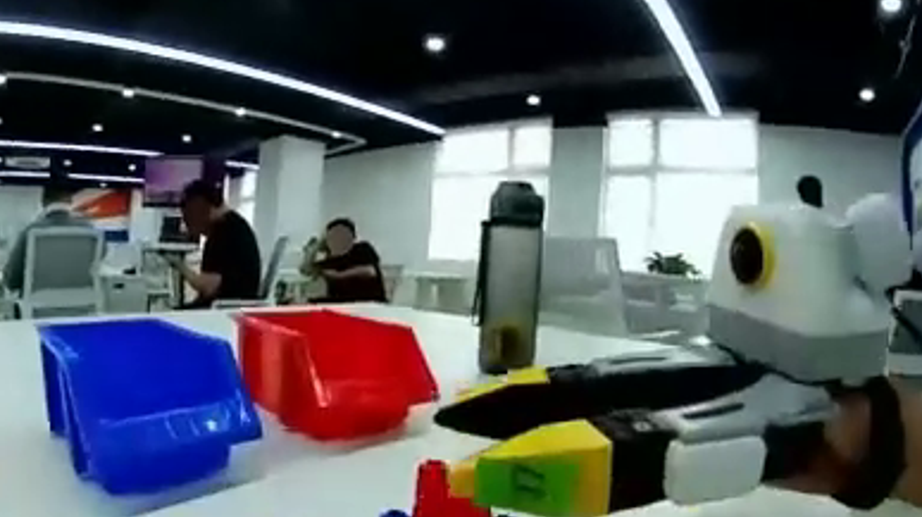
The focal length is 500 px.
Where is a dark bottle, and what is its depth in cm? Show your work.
Pixel: (508, 279)
Endpoints: (477, 276), (539, 280)
Size in pixels = √((539 - 477)² + (280 - 276)²) = 62 px
Physical size ≈ 7.6 cm
Distance from the camera = focal length · physical size / size in pixels = 500 · 7.6 / 62 = 61.3 cm
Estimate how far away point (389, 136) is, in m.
6.056
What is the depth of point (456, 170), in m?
5.870
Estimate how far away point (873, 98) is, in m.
3.050
